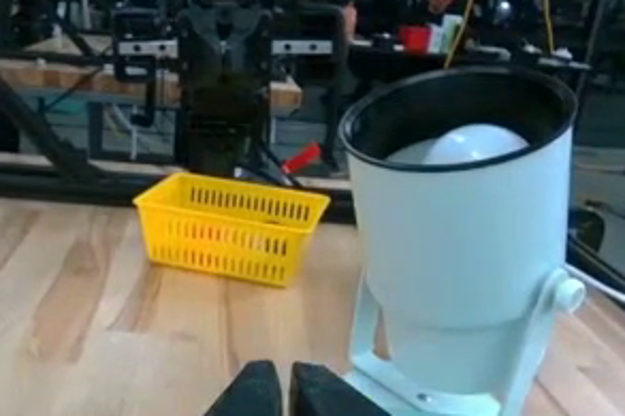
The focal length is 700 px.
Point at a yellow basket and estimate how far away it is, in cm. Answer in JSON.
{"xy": [227, 227], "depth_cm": 56.6}
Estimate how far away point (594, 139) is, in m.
4.578
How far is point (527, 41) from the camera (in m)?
4.381
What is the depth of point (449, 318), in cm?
34.4
